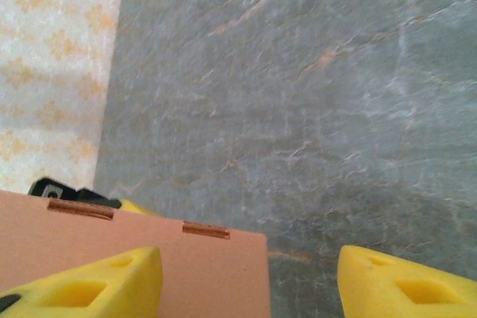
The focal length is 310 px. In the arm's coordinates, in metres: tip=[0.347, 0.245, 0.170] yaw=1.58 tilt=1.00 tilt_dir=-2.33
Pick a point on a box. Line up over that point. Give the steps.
Box: at (215, 290)
Where the gripper would land: (426, 227)
Error right in the image ≈ -0.023 m
Error up in the image ≈ -0.015 m
Image right, in the arm's axes = (cos(yaw), sin(yaw)) = (cos(1.58), sin(1.58)) = (-0.009, 1.000)
Image up, in the arm's axes = (-sin(yaw), cos(yaw)) = (-1.000, -0.009)
Move = error right · image right + error up · image up = -0.023 · (-0.009, 1.000) + (-0.015) · (-1.000, -0.009) = (0.015, -0.023) m
New position = tip + move = (0.347, 0.245) + (0.015, -0.023) = (0.362, 0.222) m
Length of the move = √(0.015² + (-0.023)²) = 0.027 m
Lined up to begin with (within 0.02 m)? 0.027 ≥ 0.02, so no
